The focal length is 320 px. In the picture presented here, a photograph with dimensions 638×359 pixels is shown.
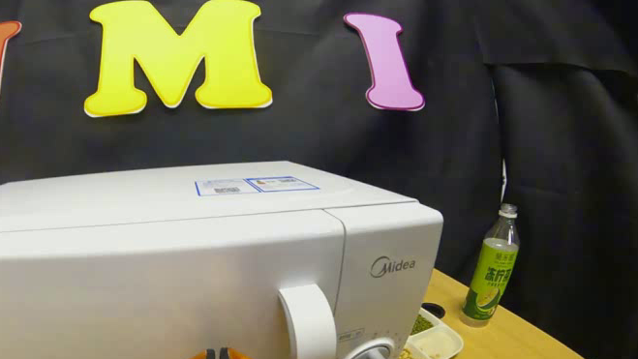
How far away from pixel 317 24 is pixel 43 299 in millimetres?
716

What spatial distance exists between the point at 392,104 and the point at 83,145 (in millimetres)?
642

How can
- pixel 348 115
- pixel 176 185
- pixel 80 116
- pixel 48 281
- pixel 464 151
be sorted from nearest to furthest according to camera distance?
pixel 48 281
pixel 176 185
pixel 80 116
pixel 348 115
pixel 464 151

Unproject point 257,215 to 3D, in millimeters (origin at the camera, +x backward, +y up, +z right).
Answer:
(-142, -19, -29)

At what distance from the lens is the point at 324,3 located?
0.625 metres

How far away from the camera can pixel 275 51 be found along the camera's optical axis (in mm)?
580

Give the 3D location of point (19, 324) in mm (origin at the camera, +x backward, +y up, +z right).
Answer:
(-75, -74, -133)

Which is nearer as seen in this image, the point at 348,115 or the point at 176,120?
the point at 176,120

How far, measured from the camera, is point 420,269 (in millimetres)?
172

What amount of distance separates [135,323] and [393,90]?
0.713m

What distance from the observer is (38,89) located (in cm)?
35.3

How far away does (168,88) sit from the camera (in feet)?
1.590

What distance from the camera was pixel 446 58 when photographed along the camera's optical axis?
0.741 m

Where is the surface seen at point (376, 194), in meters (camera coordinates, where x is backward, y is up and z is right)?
(-0.204, -0.011, 0.038)

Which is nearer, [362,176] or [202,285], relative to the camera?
[202,285]

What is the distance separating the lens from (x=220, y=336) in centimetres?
12.4

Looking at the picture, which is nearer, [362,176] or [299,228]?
[299,228]

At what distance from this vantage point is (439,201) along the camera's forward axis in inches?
28.28

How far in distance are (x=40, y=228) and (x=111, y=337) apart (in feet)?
0.226

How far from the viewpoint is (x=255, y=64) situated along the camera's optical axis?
56.2 centimetres

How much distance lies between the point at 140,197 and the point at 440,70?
0.801 meters

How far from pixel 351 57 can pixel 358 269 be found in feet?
2.033

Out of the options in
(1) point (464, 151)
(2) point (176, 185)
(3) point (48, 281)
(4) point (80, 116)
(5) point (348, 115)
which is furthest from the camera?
(1) point (464, 151)
